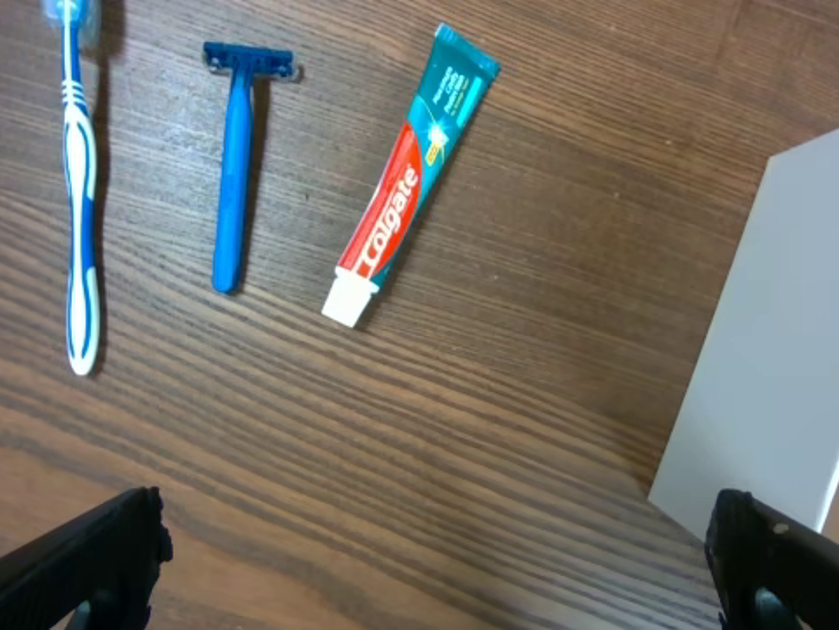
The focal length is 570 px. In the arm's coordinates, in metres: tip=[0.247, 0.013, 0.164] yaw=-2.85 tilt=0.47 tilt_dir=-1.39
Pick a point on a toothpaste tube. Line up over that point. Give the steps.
Toothpaste tube: pixel (460, 72)
Where the gripper would land: (416, 392)
Gap right in the picture ≈ 0.019 m
Gap up in the picture ≈ 0.149 m
Picture right, in the arm's axes = (cos(yaw), sin(yaw)) = (cos(-2.85), sin(-2.85)) = (-0.958, -0.287)
Picture up, in the arm's axes = (-sin(yaw), cos(yaw)) = (0.287, -0.958)
Move = gap right × picture right + gap up × picture up = 0.019 × (-0.958, -0.287) + 0.149 × (0.287, -0.958) = (0.025, -0.148) m
Target = tip + move = (0.247, 0.013) + (0.025, -0.148) = (0.272, -0.135) m
Length of the move = √(0.025² + (-0.148)²) = 0.150 m
Lined up before the move (within 0.02 m)? 0.150 ≥ 0.02, so no
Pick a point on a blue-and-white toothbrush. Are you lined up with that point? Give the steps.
Blue-and-white toothbrush: pixel (83, 308)
Where the gripper would land: (416, 392)
Gap right in the picture ≈ -0.151 m
Gap up in the picture ≈ 0.037 m
Picture right, in the arm's axes = (cos(yaw), sin(yaw)) = (cos(-2.85), sin(-2.85)) = (-0.958, -0.287)
Picture up, in the arm's axes = (-sin(yaw), cos(yaw)) = (0.287, -0.958)
Move = gap right × picture right + gap up × picture up = -0.151 × (-0.958, -0.287) + 0.037 × (0.287, -0.958) = (0.155, 0.008) m
Target = tip + move = (0.247, 0.013) + (0.155, 0.008) = (0.402, 0.021) m
Length of the move = √(0.155² + 0.008²) = 0.155 m
Lined up (within 0.02 m)? 0.155 ≥ 0.02, so no
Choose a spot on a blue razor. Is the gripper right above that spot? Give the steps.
Blue razor: pixel (250, 62)
Where the gripper would land: (416, 392)
Gap right in the picture ≈ -0.077 m
Gap up in the picture ≈ 0.150 m
Picture right, in the arm's axes = (cos(yaw), sin(yaw)) = (cos(-2.85), sin(-2.85)) = (-0.958, -0.287)
Picture up, in the arm's axes = (-sin(yaw), cos(yaw)) = (0.287, -0.958)
Move = gap right × picture right + gap up × picture up = -0.077 × (-0.958, -0.287) + 0.150 × (0.287, -0.958) = (0.117, -0.122) m
Target = tip + move = (0.247, 0.013) + (0.117, -0.122) = (0.364, -0.109) m
Length of the move = √(0.117² + (-0.122)²) = 0.169 m
Lined up (within 0.02 m)? 0.169 ≥ 0.02, so no
